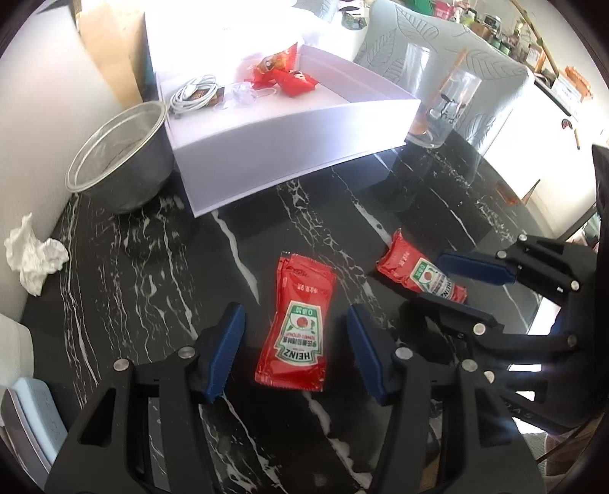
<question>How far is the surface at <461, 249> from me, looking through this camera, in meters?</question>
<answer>I'd estimate 0.161 meters.</answer>
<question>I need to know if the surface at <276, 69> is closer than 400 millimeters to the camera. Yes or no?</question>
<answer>yes</answer>
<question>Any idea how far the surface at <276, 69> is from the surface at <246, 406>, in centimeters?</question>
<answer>The distance is about 31.0 centimeters.</answer>
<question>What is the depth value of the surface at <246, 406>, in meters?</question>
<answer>The surface at <246, 406> sits about 0.101 meters away.</answer>
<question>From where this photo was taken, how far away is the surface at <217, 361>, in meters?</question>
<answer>0.073 meters or so.</answer>
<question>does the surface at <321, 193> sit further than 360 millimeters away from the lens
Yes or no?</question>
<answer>no</answer>
